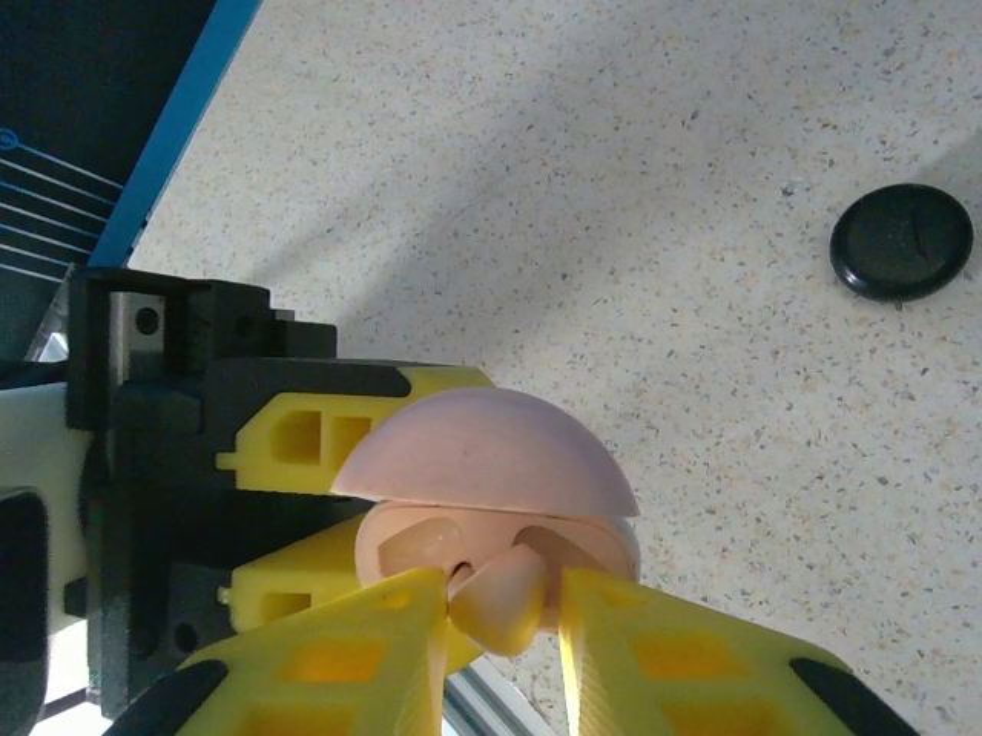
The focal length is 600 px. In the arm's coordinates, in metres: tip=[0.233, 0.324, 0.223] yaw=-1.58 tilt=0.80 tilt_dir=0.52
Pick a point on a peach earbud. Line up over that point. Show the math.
Peach earbud: pixel (505, 595)
Where the gripper would land: (502, 597)
Error right in the image ≈ 0.003 m
Error up in the image ≈ 0.001 m
Image right, in the arm's axes = (cos(yaw), sin(yaw)) = (cos(-1.58), sin(-1.58)) = (-0.009, -1.000)
Image up, in the arm's axes = (-sin(yaw), cos(yaw)) = (1.000, -0.009)
Move = error right × image right + error up × image up = 0.003 × (-0.009, -1.000) + 0.001 × (1.000, -0.009) = (0.001, -0.003) m
Goal = tip + move = (0.233, 0.324) + (0.001, -0.003) = (0.234, 0.321) m
Length of the move = √(0.001² + (-0.003)²) = 0.003 m
Lined up before moving (within 0.02 m)? 0.003 < 0.02, so yes
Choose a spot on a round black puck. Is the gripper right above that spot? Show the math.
Round black puck: pixel (904, 239)
Where the gripper would land: (502, 597)
Error right in the image ≈ 0.087 m
Error up in the image ≈ 0.116 m
Image right, in the arm's axes = (cos(yaw), sin(yaw)) = (cos(-1.58), sin(-1.58)) = (-0.009, -1.000)
Image up, in the arm's axes = (-sin(yaw), cos(yaw)) = (1.000, -0.009)
Move = error right × image right + error up × image up = 0.087 × (-0.009, -1.000) + 0.116 × (1.000, -0.009) = (0.115, -0.088) m
Goal = tip + move = (0.233, 0.324) + (0.115, -0.088) = (0.348, 0.236) m
Length of the move = √(0.115² + (-0.088)²) = 0.145 m
Lined up (within 0.02 m)? 0.145 ≥ 0.02, so no
